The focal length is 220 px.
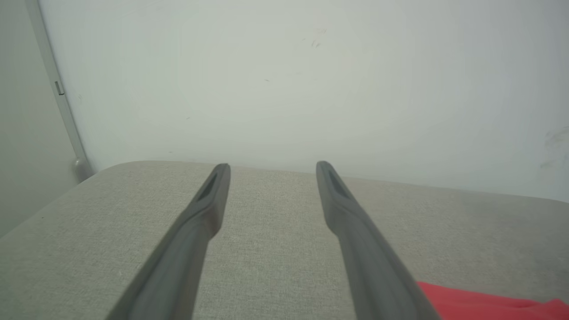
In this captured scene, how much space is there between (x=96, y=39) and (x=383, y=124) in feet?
2.522

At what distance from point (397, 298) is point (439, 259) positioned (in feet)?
0.979

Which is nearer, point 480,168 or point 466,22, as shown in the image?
point 466,22

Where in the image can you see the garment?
(484,304)

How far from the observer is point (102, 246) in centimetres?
25.3

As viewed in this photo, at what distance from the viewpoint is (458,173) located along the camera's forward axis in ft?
2.077

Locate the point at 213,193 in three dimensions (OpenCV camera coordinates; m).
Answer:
(-0.026, 0.015, 0.080)

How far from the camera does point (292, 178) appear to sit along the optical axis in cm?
43.5

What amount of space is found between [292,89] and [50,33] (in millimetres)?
645

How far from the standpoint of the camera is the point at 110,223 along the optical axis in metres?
0.287

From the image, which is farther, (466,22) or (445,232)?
(466,22)

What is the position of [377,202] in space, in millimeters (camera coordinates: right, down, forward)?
(162, 87, 377)

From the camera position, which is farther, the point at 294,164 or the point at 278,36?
the point at 294,164

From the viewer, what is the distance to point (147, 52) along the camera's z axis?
0.539 meters

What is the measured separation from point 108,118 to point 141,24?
11.33 inches

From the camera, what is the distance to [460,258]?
274 mm

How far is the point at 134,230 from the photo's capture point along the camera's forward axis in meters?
0.279

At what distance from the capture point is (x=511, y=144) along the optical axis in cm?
59.0
